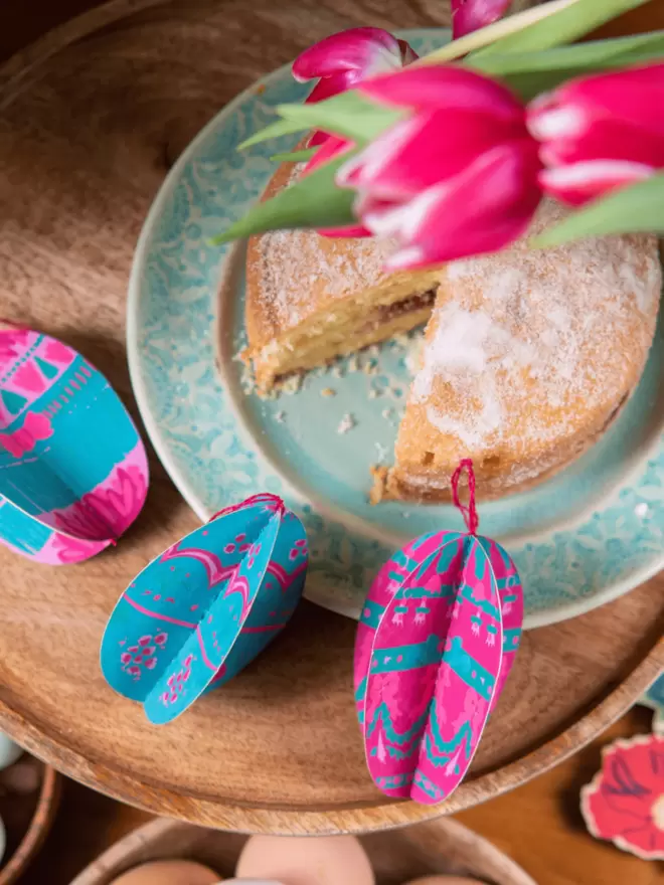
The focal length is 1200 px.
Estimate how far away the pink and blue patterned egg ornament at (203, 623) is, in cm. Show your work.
Edges: (111, 688), (301, 522)
Physical size: about 7.8 cm
Apparent size = sqrt((301 - 111)^2 + (688 - 522)^2) = 252 px
Depth = focal length * physical size / apparent size = 1200 * 7.8 / 252 = 37.1 cm
